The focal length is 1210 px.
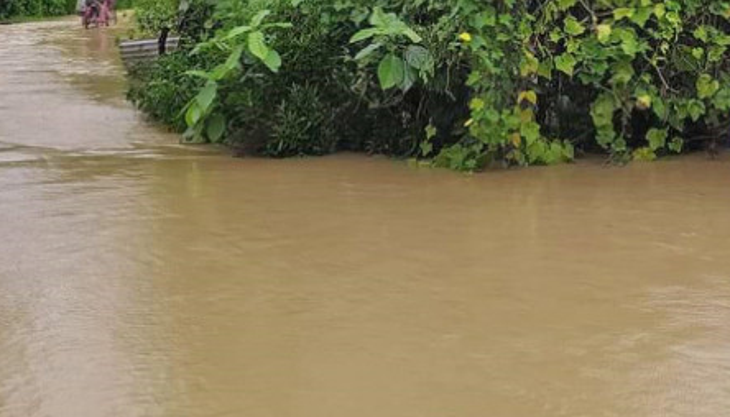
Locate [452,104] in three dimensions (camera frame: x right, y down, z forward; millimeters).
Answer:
(805, -955, 11028)

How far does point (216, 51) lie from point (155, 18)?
537 centimetres

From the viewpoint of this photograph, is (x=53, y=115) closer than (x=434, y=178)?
No

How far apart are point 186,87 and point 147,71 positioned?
11.4 ft

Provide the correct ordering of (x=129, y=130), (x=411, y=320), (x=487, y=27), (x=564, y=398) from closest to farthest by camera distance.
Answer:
(x=564, y=398)
(x=411, y=320)
(x=487, y=27)
(x=129, y=130)

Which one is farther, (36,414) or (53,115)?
(53,115)

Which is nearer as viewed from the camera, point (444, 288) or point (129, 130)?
point (444, 288)

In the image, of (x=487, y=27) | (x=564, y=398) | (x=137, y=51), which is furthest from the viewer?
(x=137, y=51)

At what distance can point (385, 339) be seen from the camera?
6379 mm

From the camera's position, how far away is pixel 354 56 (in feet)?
36.8

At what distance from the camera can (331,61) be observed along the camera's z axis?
11.6 metres

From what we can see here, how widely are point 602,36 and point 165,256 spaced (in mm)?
4391

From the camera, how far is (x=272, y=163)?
1139cm

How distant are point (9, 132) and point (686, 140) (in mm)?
7383

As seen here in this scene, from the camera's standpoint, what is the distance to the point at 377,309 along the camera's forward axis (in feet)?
22.6

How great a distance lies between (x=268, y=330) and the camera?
6601 mm

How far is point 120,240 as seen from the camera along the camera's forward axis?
8.69 metres

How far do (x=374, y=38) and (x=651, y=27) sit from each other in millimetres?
2520

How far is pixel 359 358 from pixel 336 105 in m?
5.89

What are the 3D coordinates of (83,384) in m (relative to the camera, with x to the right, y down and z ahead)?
(-1.30, 0.82, 5.90)

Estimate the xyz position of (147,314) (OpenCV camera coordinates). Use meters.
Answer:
(-1.20, 0.58, 6.98)

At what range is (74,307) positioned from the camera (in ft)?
23.4

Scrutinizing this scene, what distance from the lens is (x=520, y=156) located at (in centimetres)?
1076
